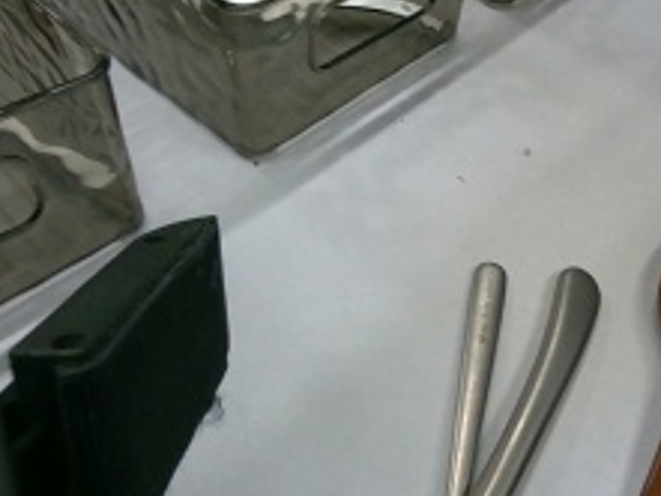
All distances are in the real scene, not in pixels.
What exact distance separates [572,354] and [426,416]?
5.8 cm

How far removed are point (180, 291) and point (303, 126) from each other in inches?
8.53

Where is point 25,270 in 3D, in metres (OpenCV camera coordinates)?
(-0.101, 0.007, 0.235)

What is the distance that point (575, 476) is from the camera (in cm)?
20.6

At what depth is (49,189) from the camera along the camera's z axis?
0.220 metres

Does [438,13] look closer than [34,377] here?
No

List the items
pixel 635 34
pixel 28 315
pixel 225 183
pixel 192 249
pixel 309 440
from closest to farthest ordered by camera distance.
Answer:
pixel 192 249, pixel 309 440, pixel 28 315, pixel 225 183, pixel 635 34

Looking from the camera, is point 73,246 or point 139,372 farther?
point 73,246

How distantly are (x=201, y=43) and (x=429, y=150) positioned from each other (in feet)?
0.354

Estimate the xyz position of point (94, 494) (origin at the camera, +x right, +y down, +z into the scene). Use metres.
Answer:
(-0.024, 0.025, 0.071)

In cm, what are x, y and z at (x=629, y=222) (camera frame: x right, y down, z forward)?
(13.1, -1.1, 27.0)

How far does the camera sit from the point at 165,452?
0.082 metres

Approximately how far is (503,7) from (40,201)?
276mm

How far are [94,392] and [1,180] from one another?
0.775 ft

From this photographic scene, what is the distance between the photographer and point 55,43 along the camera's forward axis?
232 mm

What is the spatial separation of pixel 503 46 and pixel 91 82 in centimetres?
22.8

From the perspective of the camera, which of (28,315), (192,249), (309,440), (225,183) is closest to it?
(192,249)

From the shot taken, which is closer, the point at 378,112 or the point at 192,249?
the point at 192,249

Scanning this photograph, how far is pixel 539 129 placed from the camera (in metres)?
0.304

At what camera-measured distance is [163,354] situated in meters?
0.081

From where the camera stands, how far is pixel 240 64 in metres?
0.246

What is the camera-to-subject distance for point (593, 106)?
1.040ft

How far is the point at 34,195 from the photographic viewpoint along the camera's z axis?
8.62 inches
